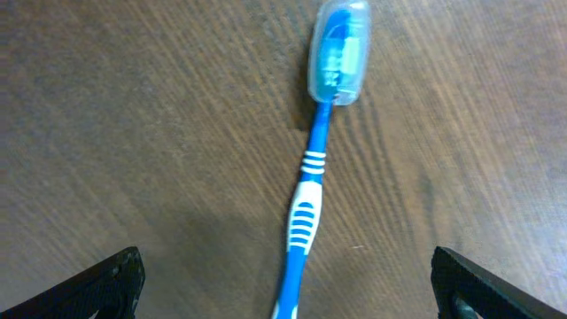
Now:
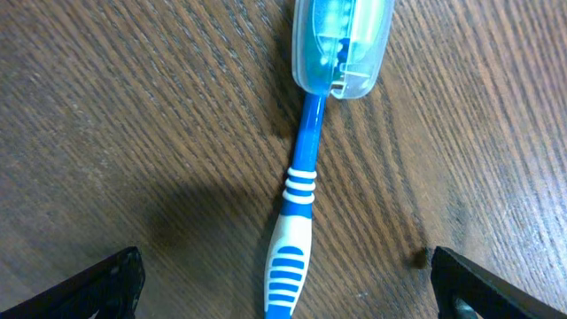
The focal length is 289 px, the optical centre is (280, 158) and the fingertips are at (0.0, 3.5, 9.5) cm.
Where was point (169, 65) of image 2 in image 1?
[231, 83]
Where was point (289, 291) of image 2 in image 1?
[304, 235]
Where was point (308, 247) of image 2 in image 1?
[319, 203]
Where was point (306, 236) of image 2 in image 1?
[318, 195]
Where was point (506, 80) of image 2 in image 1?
[454, 93]
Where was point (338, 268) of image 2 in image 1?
[340, 226]
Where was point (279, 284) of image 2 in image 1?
[297, 230]
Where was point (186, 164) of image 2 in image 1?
[238, 148]
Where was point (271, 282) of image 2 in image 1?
[292, 228]
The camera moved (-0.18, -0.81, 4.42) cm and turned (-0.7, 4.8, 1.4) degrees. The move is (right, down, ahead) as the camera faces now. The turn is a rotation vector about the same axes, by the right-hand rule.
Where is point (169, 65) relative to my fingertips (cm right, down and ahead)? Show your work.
Same point in image 1: (231, 83)
Lens distortion: small
Corrected for the turn = (231, 83) rotated by (0.7, -4.8, -1.4) degrees = (204, 79)
Parallax in x = 204 − 169 = 35 px
Pixels from centre = 204 − 280 = -76 px
Depth = (focal length × move right − pixels from centre × move ahead) / parallax = (289 × (-0.18) − (-76) × 4.42) / 35 = (-52.02 − (-335.92)) / 35 = 283.9 / 35 = 8.1 cm
Right of the camera = (x − centre x) × depth / focal length = (169 − 280) × 8.1 / 289 = -3.1 cm
Down from the camera = (y − centre y) × depth / focal length = (65 − 158) × 8.1 / 289 = -2.6 cm
Offset = (right, down, depth) − fingertips = (-3.1, -2.6, 8.1) − (0.0, 3.5, 9.5) = (-3.1, -6.1, -1.4) cm
Between the fingers? no
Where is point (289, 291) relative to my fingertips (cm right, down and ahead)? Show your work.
Same point in image 1: (304, 235)
Lens distortion: small
Corrected for the turn = (304, 235) rotated by (0.7, -4.8, -1.4) degrees = (282, 231)
Parallax in y = 231 − 291 = -60 px
Pixels from centre = 231 − 158 = 73 px
Depth = (focal length × move down − pixels from centre × move ahead) / parallax = (289 × (-0.81) − 73 × 4.42) / (-60) = (-234.09 − 322.66) / (-60) = -556.75 / (-60) = 9.3 cm
Right of the camera = (x − centre x) × depth / focal length = (289 − 280) × 9.3 / 289 = 0.3 cm
Down from the camera = (y − centre y) × depth / focal length = (291 − 158) × 9.3 / 289 = 4.3 cm
Offset = (right, down, depth) − fingertips = (0.3, 4.3, 9.3) − (0.0, 3.5, 9.5) = (0.3, 0.8, -0.2) cm
Between the fingers? yes
